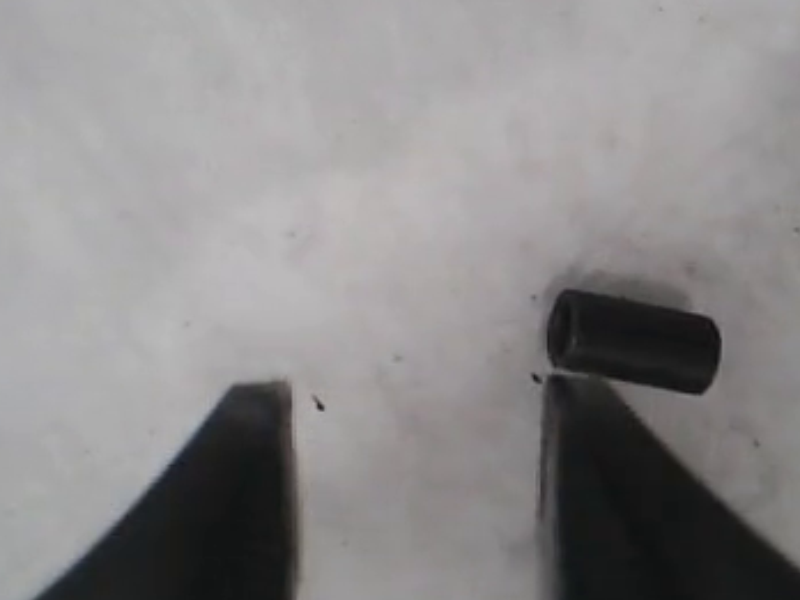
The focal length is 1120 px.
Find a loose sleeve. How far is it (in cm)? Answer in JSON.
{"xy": [633, 341], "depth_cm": 24.7}
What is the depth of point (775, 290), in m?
0.270
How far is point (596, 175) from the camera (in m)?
0.265
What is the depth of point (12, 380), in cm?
23.8
